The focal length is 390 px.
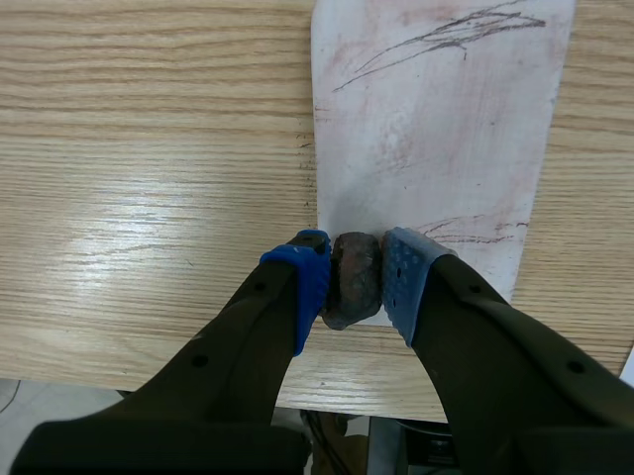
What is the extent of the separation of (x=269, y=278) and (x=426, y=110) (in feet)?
0.192

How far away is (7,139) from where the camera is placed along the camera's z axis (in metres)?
0.128

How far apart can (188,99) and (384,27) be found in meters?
0.061

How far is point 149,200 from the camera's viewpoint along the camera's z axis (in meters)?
0.132

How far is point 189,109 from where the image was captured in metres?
0.116

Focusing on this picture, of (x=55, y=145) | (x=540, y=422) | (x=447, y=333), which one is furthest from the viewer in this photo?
(x=55, y=145)

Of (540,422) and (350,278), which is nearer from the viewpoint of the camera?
(540,422)

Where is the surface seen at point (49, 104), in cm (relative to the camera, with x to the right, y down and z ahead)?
(-8.5, -4.4, 12.1)

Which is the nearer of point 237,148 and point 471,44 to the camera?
point 471,44

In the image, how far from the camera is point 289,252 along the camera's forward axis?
11.5 cm

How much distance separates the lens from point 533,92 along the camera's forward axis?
3.55 inches

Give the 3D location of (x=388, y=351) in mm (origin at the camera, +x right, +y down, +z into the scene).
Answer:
(26, 41, 150)

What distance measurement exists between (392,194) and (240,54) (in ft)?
0.188

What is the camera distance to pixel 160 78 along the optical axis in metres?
0.113

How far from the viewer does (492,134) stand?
96 millimetres

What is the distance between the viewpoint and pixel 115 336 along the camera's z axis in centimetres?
16.5

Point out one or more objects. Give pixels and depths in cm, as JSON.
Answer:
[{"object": "white streak plate", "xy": [436, 130], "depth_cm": 9.7}, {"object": "dark brown mineral", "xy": [354, 289], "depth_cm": 12.8}]

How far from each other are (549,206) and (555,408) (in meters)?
0.068
